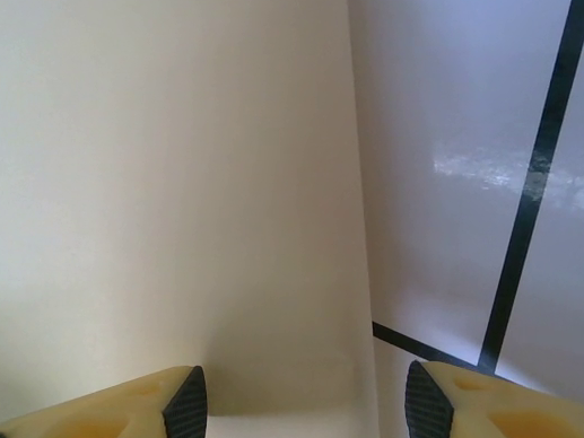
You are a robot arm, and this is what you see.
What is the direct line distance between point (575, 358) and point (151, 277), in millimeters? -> 93
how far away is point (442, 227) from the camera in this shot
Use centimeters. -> 10.4
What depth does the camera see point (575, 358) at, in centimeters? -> 9.0
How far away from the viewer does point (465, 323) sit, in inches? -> 4.1
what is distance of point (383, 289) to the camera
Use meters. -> 0.116
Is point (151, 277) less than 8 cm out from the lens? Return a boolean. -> False
